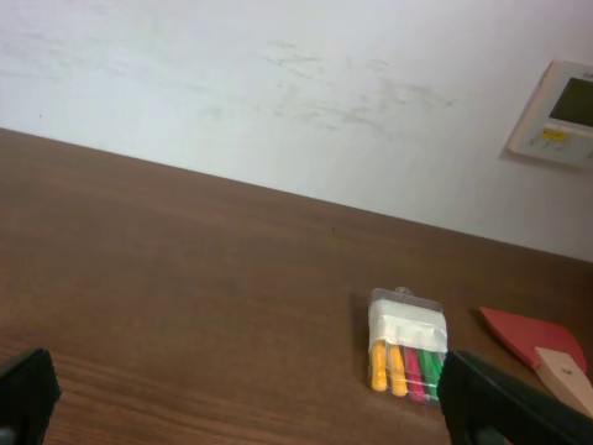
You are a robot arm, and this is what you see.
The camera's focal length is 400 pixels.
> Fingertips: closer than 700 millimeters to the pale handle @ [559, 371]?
Yes
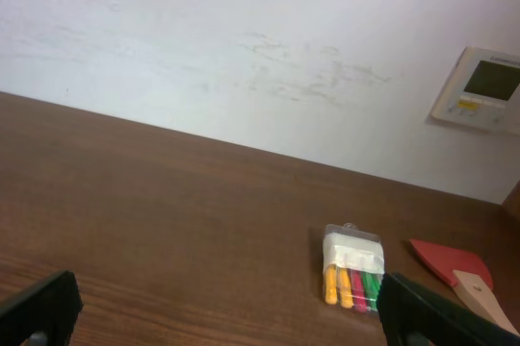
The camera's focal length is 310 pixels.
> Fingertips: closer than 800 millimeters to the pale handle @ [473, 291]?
Yes
